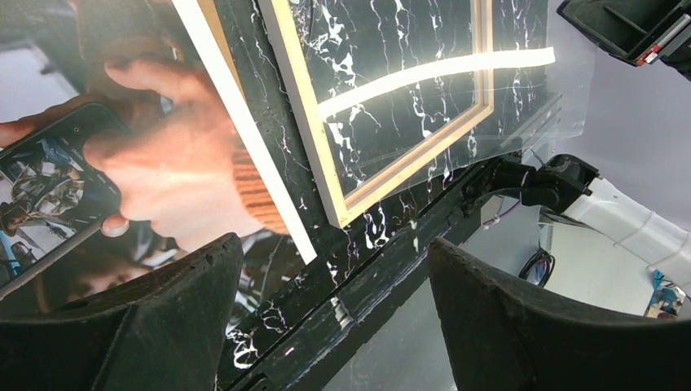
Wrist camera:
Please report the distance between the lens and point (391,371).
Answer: approximately 59.0 centimetres
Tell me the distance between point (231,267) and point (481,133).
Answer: approximately 54.3 centimetres
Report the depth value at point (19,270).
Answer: approximately 22.5 centimetres
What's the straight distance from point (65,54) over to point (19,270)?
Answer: approximately 14.1 centimetres
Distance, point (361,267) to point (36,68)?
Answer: approximately 37.3 centimetres
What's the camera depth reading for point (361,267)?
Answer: approximately 46.6 centimetres
